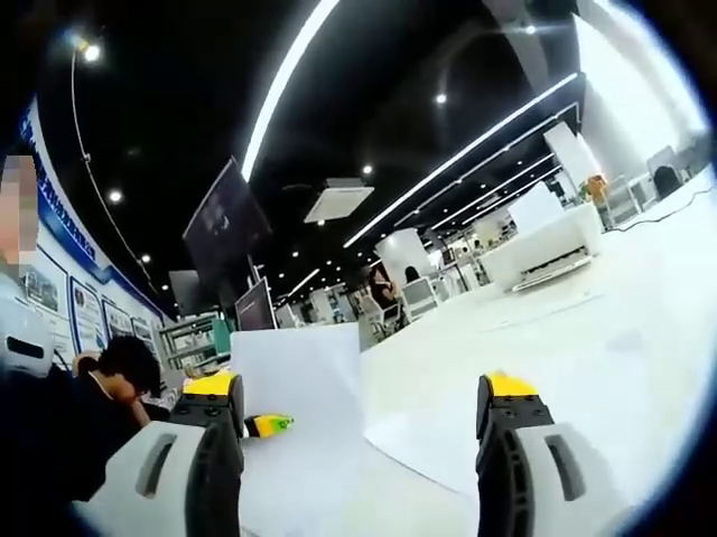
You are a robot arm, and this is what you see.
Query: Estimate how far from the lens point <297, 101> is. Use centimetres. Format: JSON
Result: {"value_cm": 188.9}
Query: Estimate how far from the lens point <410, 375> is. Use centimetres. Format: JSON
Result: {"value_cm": 41.8}
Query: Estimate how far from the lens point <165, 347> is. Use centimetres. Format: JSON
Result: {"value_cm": 353.3}
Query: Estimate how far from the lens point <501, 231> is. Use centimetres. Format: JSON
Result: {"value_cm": 492.9}
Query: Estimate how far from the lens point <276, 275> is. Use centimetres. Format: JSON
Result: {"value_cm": 530.8}
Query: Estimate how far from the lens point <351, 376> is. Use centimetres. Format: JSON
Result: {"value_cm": 25.4}
